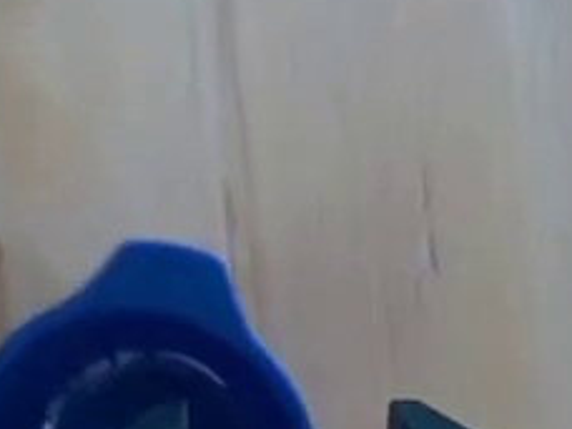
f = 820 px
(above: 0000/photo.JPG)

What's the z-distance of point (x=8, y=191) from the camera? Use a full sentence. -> Point (x=8, y=191) sits 0.140 meters from the camera.
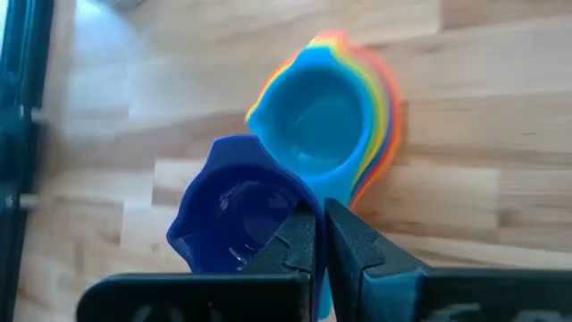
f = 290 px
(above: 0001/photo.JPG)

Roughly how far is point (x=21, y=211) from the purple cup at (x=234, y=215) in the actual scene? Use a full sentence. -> Measured in 3D, the distance from point (x=21, y=211) to the purple cup at (x=234, y=215) is 0.405 meters.
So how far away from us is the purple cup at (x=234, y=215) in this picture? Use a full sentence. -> By my estimate, the purple cup at (x=234, y=215) is 0.119 meters from the camera.
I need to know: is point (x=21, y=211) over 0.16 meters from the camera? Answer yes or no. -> yes
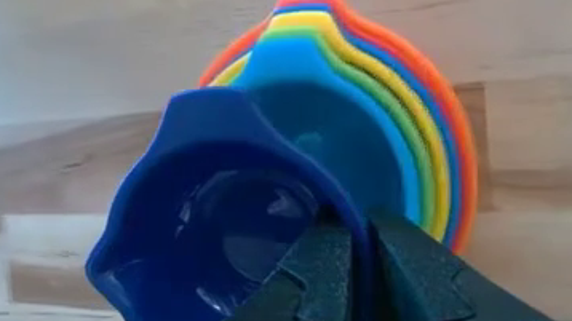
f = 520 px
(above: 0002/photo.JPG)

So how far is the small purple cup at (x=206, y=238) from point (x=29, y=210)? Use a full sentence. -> The actual distance between the small purple cup at (x=206, y=238) and point (x=29, y=210) is close to 0.175 meters.
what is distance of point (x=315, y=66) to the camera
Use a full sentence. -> Looking through the camera, point (x=315, y=66) is about 0.118 meters away.
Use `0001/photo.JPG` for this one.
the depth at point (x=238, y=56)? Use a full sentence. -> From where the picture was taken, point (x=238, y=56) is about 0.254 meters away.
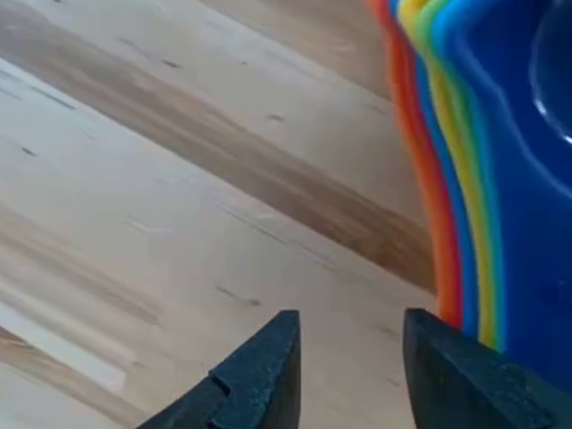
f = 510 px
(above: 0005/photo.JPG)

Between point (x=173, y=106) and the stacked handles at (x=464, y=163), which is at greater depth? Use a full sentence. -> Comparing how far point (x=173, y=106) and the stacked handles at (x=464, y=163) are from the camera, the farther is point (x=173, y=106).
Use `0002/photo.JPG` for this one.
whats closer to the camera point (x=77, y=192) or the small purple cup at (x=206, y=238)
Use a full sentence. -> Comparing point (x=77, y=192) and the small purple cup at (x=206, y=238), the smaller distance from the camera belongs to the small purple cup at (x=206, y=238).
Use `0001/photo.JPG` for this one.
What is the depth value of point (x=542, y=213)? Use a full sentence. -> The depth of point (x=542, y=213) is 0.158 meters.
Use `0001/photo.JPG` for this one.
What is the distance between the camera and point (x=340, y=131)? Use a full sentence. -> The range from the camera to point (x=340, y=131) is 0.146 meters.
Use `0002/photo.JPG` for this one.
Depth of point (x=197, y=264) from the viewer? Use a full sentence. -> The camera sees point (x=197, y=264) at a depth of 0.120 meters.
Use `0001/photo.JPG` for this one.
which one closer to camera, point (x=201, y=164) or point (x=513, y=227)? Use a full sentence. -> Out of point (x=201, y=164) and point (x=513, y=227), closest to the camera is point (x=513, y=227).
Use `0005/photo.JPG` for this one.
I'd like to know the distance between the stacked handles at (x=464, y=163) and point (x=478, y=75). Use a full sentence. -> The direct distance between the stacked handles at (x=464, y=163) and point (x=478, y=75) works out to 0.015 meters.
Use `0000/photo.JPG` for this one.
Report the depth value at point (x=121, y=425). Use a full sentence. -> By my estimate, point (x=121, y=425) is 0.123 meters from the camera.
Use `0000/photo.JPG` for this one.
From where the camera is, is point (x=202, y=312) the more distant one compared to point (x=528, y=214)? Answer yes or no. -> no
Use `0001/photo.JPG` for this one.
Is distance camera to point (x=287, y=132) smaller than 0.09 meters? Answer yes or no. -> no
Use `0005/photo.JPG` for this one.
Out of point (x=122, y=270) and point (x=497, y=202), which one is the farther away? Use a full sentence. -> Between point (x=122, y=270) and point (x=497, y=202), the object deeper in the scene is point (x=122, y=270).
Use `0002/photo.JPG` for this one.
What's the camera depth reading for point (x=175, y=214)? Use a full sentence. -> The range from the camera to point (x=175, y=214) is 0.116 meters.
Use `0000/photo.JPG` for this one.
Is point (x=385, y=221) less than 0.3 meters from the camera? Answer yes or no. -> yes
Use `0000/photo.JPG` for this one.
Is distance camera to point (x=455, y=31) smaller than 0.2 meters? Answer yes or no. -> yes
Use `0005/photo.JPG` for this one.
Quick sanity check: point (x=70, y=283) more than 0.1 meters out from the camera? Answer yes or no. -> yes
